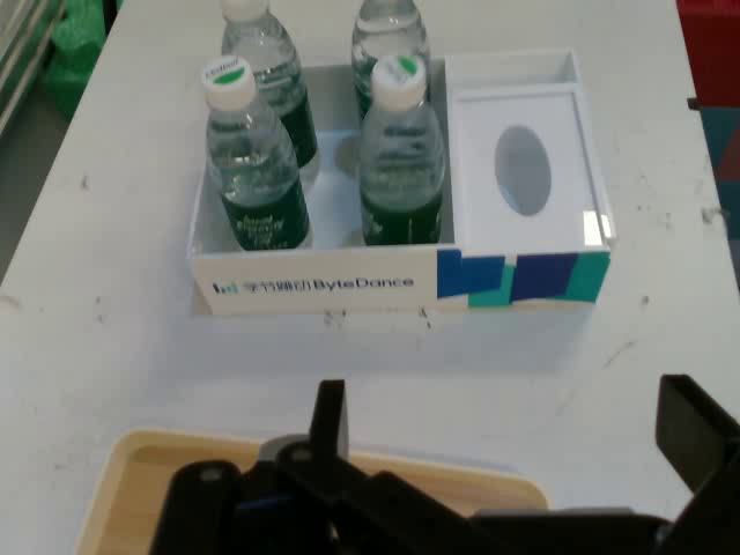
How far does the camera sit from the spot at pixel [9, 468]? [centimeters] about 50.6cm
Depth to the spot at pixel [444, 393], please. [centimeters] about 50.4cm
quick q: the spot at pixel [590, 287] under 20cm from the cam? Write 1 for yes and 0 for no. 0
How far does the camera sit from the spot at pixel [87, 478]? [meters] about 0.496m
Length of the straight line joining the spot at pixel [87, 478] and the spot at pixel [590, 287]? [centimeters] about 38.3cm
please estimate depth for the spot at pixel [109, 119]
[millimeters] about 696mm
